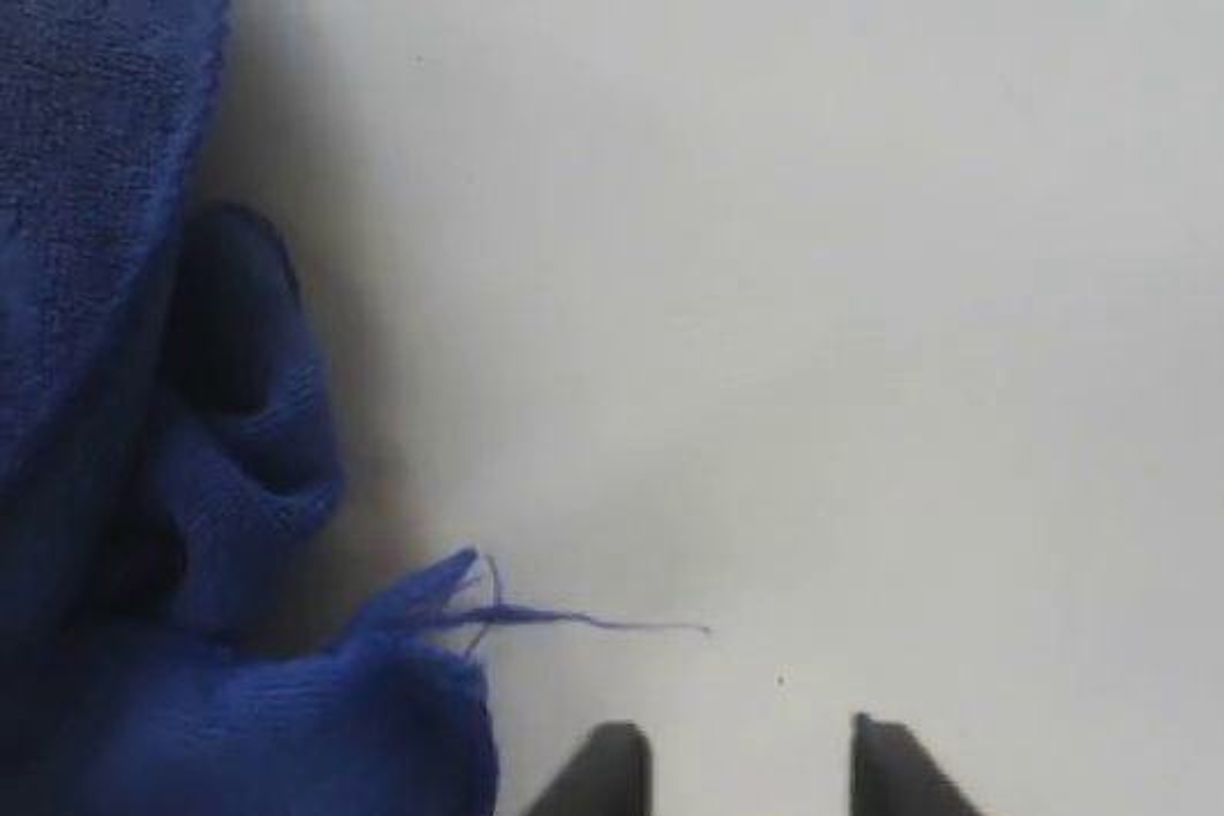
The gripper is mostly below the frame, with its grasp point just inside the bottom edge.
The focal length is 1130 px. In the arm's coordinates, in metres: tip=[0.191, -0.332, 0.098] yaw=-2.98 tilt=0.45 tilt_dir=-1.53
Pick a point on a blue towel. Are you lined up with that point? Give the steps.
Blue towel: at (187, 393)
Where the gripper would land: (720, 731)
Offset right in the image ≈ -0.077 m
Offset up in the image ≈ 0.051 m
Image right, in the arm's axes = (cos(yaw), sin(yaw)) = (cos(-2.98), sin(-2.98)) = (-0.987, -0.161)
Image up, in the arm's axes = (-sin(yaw), cos(yaw)) = (0.161, -0.987)
Move = offset right × image right + offset up × image up = -0.077 × (-0.987, -0.161) + 0.051 × (0.161, -0.987) = (0.084, -0.038) m
Target = tip + move = (0.191, -0.332) + (0.084, -0.038) = (0.275, -0.370) m
Distance to move = √(0.084² + (-0.038)²) = 0.092 m
Lined up (within 0.02 m)? 0.092 ≥ 0.02, so no
